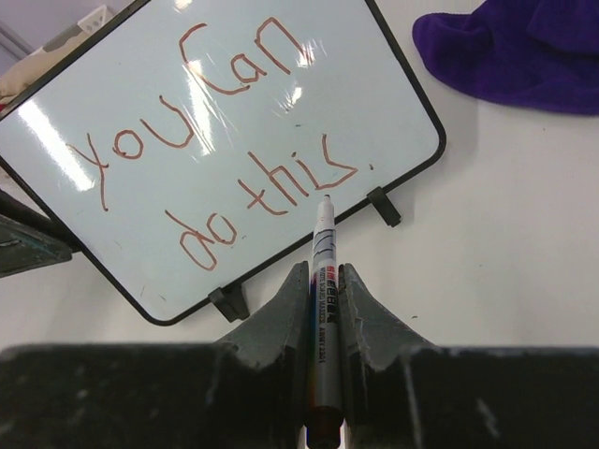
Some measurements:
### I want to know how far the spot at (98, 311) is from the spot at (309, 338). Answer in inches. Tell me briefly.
Somewhere around 16.0 inches.

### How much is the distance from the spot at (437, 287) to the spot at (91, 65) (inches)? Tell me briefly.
Best guess: 11.6 inches.

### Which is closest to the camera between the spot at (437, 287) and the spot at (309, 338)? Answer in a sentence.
The nearer one is the spot at (309, 338).

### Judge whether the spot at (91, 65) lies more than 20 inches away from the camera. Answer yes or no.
No

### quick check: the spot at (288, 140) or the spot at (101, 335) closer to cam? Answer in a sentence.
I'd say the spot at (288, 140).

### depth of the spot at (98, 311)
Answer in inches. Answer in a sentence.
I'd say 17.7 inches.

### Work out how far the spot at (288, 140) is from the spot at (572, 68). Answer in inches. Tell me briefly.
Close to 9.3 inches.

